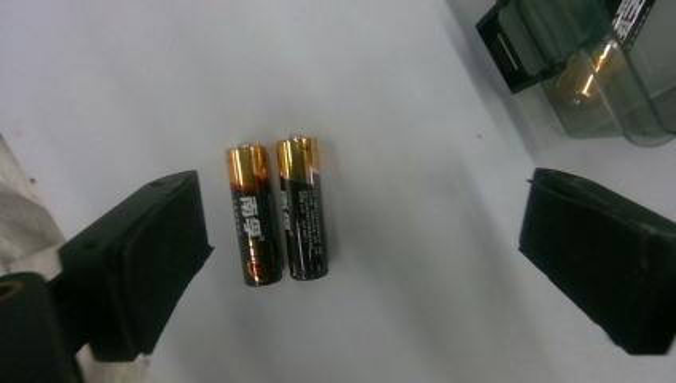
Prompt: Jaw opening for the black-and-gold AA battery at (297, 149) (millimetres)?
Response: 13 mm

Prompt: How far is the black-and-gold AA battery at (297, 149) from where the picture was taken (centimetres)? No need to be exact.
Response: 12 cm

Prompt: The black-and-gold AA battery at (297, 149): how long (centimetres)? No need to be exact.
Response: 5 cm

